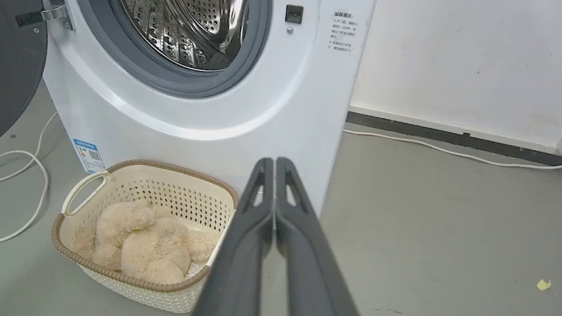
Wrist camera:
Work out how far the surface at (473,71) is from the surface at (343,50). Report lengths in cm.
Approximately 66.6 cm.
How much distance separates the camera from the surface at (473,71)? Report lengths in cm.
The surface at (473,71) sits about 85.2 cm away.
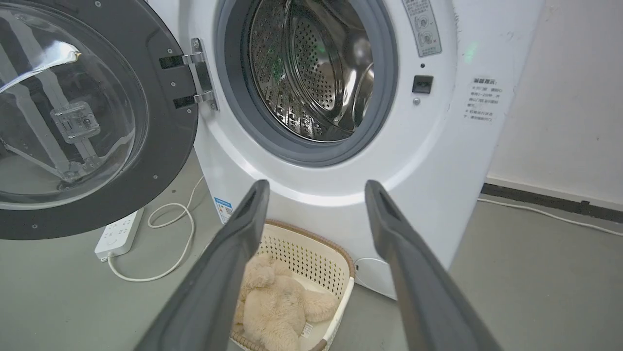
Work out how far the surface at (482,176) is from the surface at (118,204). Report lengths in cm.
Approximately 62.1 cm.
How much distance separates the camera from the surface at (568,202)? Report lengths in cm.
The surface at (568,202) sits about 70.4 cm away.
